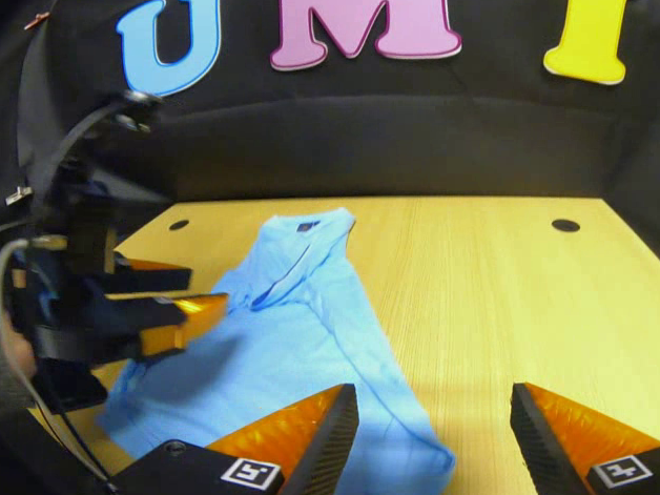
When the shirt near (x=283, y=348) and the table near (x=545, y=327) are compared by distance to the camera, the closer is the table.
The table near (x=545, y=327) lies at a distance from the shirt near (x=283, y=348) of about 292 millimetres.
Of the spot at (x=523, y=173) and the spot at (x=441, y=345), the one sitting further away is the spot at (x=523, y=173).
